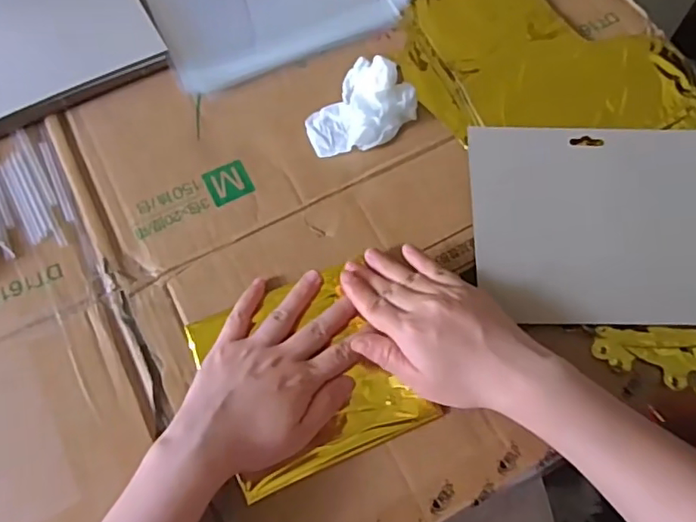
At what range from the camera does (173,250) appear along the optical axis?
461mm

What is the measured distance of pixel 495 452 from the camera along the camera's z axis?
40.3 centimetres

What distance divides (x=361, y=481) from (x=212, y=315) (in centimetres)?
15.6

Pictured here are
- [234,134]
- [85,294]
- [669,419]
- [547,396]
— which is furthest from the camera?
[669,419]

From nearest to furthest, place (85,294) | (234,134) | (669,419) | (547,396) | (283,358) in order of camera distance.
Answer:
(547,396) → (283,358) → (85,294) → (234,134) → (669,419)

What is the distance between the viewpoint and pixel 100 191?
1.581 ft

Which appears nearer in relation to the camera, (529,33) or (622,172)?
(622,172)

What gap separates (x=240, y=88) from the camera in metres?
0.522

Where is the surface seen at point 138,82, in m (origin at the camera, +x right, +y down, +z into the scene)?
(-0.179, -0.153, 0.517)

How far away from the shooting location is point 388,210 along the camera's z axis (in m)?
0.467

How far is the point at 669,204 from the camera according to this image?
46.2cm

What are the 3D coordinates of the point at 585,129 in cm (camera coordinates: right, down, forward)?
(19.6, -10.8, 48.4)

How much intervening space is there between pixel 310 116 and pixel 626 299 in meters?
0.286

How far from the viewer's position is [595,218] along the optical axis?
46.0 cm

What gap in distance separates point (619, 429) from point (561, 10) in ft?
1.296

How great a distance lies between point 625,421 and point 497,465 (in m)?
0.091

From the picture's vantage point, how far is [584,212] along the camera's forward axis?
46.1 centimetres

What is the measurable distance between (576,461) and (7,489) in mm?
363

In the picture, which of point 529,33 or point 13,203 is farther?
point 529,33

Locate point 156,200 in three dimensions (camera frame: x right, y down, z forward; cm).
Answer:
(-15.1, -4.8, 47.7)

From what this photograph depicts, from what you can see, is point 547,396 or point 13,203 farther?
point 13,203

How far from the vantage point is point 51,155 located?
1.639 ft

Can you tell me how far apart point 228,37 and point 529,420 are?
407 millimetres
